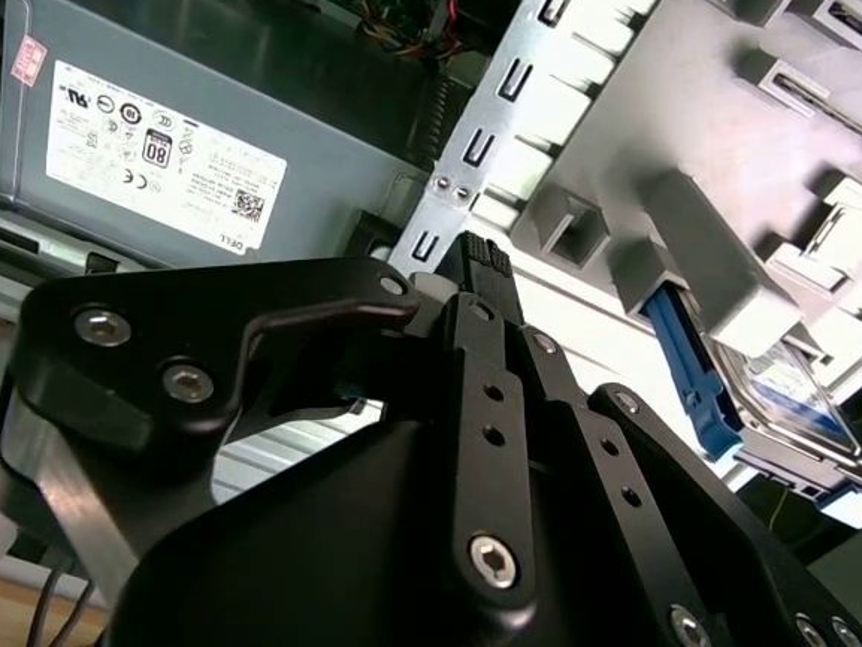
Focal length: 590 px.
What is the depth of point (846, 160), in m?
0.339
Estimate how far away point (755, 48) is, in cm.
31.0
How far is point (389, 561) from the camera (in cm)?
6.8
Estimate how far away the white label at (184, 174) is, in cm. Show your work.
Physical size ≈ 7.7 cm
Opposite edges: (50, 117), (270, 211)
Apparent size = √((270 - 50)² + (211 - 117)²) = 239 px
Depth = focal length · physical size / apparent size = 590 · 7.7 / 239 = 19.0 cm
